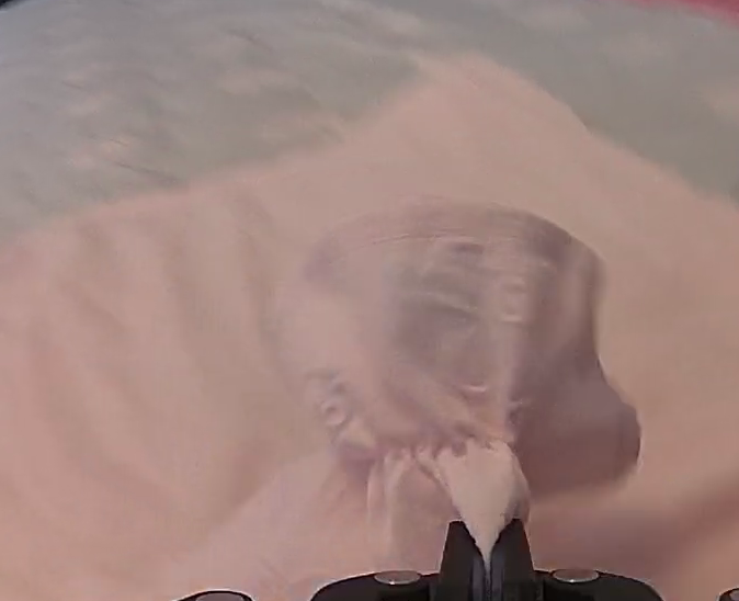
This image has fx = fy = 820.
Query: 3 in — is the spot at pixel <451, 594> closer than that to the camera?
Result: no
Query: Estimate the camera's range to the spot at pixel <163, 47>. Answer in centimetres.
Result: It's about 92.8 cm away.
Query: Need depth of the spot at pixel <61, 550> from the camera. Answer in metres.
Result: The depth is 0.327 m.
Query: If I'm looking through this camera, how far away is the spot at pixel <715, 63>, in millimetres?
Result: Around 669 mm.
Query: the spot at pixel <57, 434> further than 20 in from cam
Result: no
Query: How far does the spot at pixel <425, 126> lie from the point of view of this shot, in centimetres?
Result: 61.3 cm from the camera.
